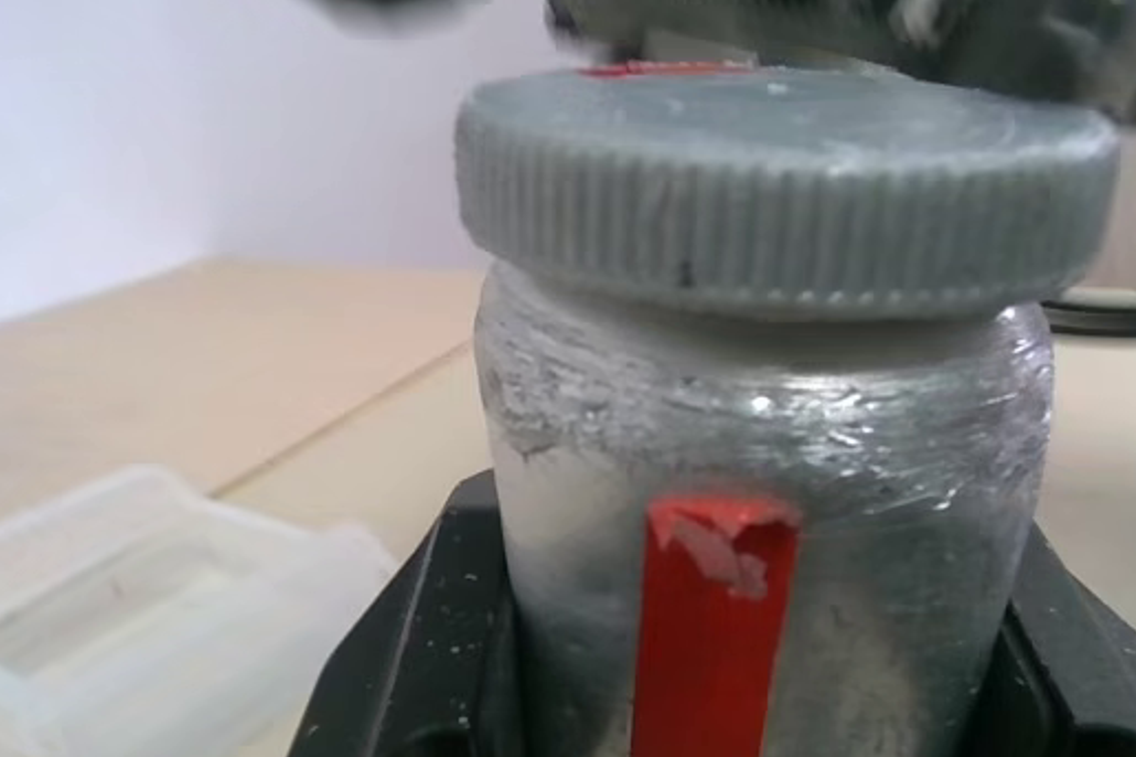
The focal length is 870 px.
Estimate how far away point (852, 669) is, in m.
0.061
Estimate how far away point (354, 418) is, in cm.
44.3
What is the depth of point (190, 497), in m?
0.302
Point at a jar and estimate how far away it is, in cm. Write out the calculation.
Position in the image: (748, 630)
Edge pixels: (501, 506), (1035, 506)
Apparent size = 1035 - 501 = 534 px
Physical size ≈ 3.9 cm
Distance = focal length * physical size / apparent size = 870 * 3.9 / 534 = 6.4 cm
